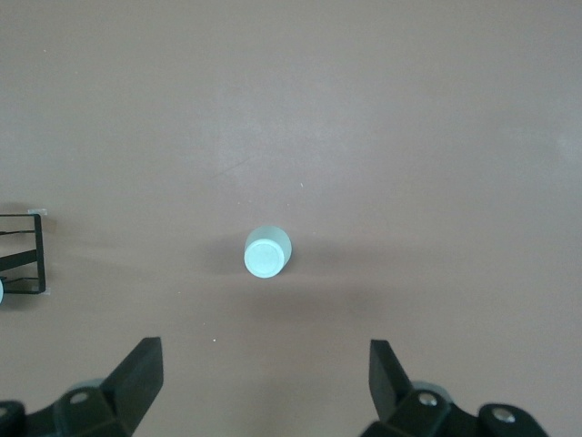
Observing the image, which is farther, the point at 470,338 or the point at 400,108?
the point at 470,338

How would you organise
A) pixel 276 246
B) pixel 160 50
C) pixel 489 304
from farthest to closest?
pixel 489 304, pixel 160 50, pixel 276 246

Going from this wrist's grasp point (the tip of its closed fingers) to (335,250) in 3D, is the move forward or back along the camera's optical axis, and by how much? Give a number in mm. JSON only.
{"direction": "forward", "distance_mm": 414}

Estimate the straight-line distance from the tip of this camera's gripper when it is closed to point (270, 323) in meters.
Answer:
0.443

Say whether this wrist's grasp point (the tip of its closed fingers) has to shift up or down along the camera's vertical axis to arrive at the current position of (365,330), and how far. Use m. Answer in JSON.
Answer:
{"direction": "down", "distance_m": 0.126}

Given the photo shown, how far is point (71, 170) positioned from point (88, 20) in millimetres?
233

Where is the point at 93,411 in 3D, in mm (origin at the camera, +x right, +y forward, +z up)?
(-58, 101, -56)

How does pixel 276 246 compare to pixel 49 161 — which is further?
pixel 49 161

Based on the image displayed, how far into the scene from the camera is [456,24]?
0.536m

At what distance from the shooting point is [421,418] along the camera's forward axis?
0.097 m

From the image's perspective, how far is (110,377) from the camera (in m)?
0.118

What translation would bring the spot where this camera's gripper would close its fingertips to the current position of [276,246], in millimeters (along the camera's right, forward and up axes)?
(-12, 330, 23)

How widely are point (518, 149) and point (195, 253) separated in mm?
549

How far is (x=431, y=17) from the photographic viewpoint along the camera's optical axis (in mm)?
535

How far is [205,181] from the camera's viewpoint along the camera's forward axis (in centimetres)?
56.5

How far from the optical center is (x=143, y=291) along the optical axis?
585 millimetres

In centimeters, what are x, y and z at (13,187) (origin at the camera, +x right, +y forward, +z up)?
(-45.5, 56.6, 5.3)

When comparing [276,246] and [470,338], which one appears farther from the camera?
[470,338]

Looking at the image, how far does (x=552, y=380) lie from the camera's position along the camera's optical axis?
1.970ft

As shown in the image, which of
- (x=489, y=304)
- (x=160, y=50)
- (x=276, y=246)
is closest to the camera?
(x=276, y=246)

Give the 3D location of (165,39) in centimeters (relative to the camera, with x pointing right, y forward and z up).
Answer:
(-19.8, 54.0, 27.8)

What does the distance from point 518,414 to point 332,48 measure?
1.797 ft

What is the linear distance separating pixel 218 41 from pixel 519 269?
60.8 centimetres

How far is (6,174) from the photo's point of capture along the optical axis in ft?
1.848

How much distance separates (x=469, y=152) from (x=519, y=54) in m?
0.166

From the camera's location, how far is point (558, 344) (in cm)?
59.4

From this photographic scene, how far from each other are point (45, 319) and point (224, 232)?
13.45 inches
